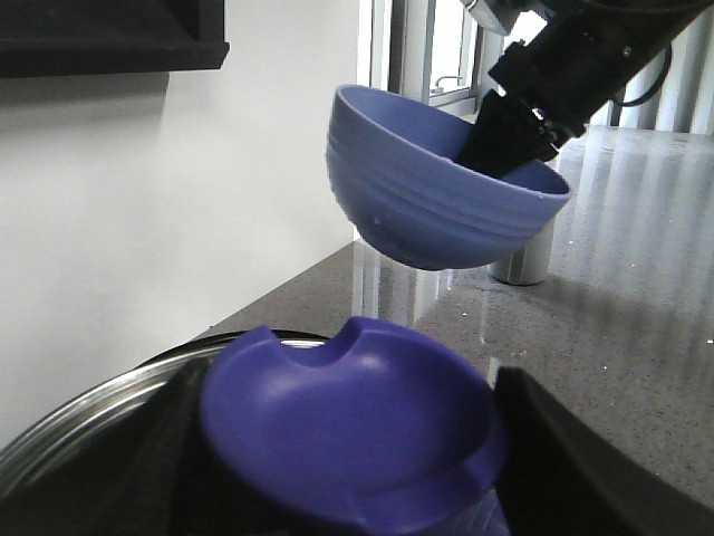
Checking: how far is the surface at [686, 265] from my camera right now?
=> ~88.1 cm
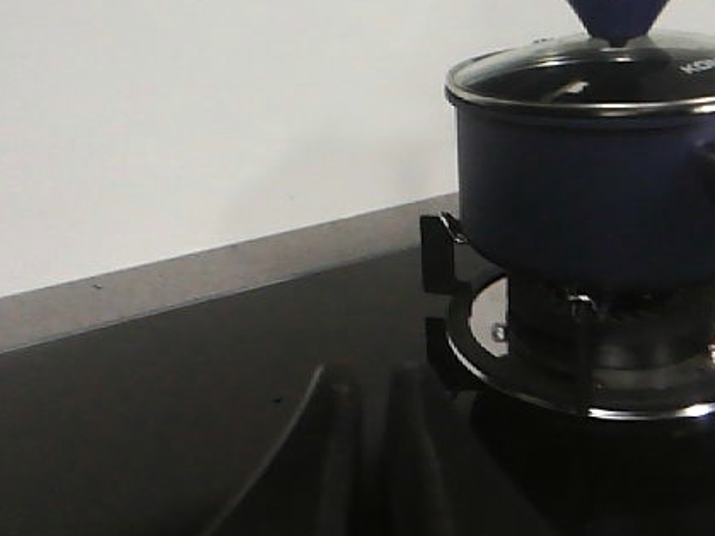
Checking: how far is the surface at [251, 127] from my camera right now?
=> ~61.3 cm
